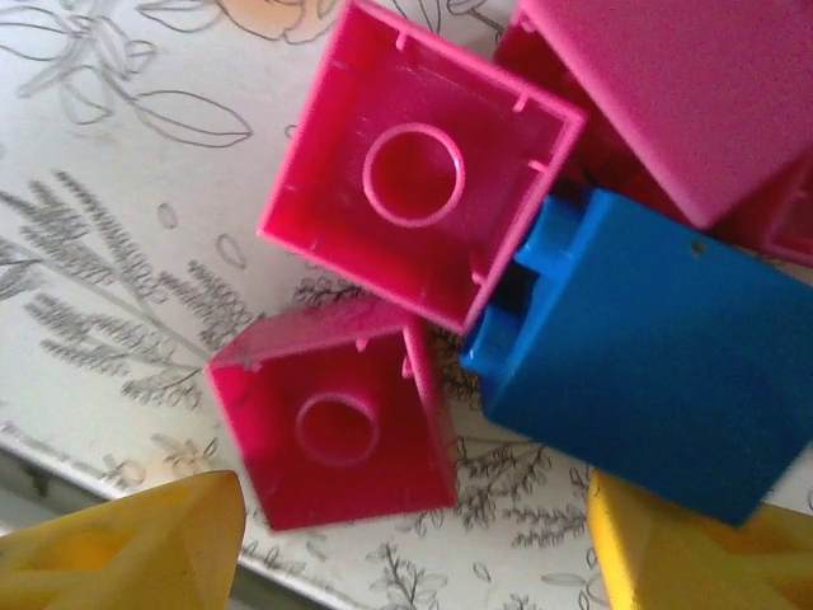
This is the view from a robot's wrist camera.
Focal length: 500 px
- Sweeping your eyes across this photo in one direction, from which side, right or left, should you start so that the blue lego located at [648, 343] is seen before the upturned pink lego located at [337, 426]?
= right
- Is there more horizontal room between the blue lego located at [648, 343] and the left edge of the photo than between it and the right edge?
= yes
